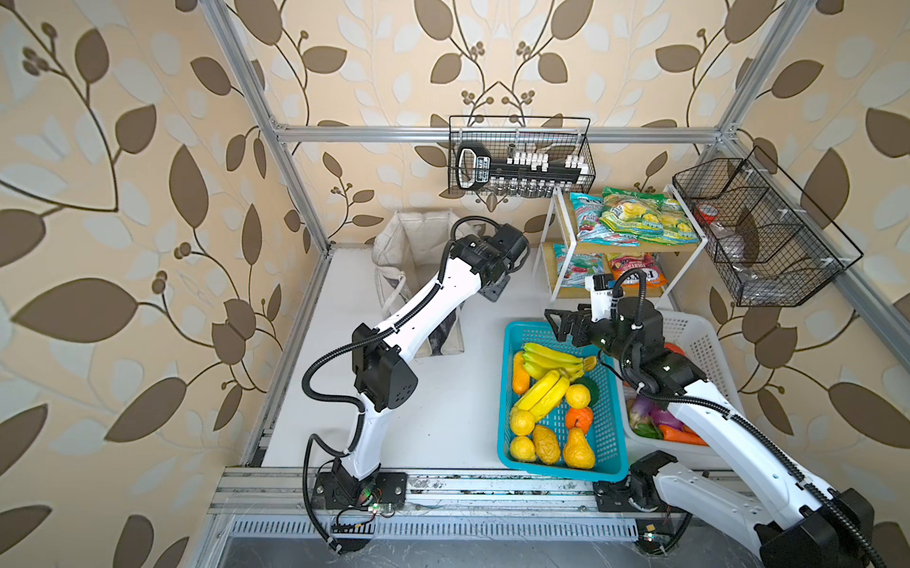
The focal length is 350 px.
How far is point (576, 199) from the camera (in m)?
0.838
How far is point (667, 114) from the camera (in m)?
0.907
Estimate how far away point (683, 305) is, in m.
1.132
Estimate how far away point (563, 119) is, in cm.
91.8
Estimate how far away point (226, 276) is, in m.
0.788
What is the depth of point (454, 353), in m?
0.970
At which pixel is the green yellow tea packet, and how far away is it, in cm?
(625, 211), 75.6 cm
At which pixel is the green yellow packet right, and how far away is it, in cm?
(677, 227), 76.2 cm
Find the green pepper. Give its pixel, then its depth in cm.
(648, 429), 77.5 cm
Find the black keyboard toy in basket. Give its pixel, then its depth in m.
(523, 171), 0.845 m
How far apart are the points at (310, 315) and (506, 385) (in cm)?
64.0
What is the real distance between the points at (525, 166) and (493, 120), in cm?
18.6
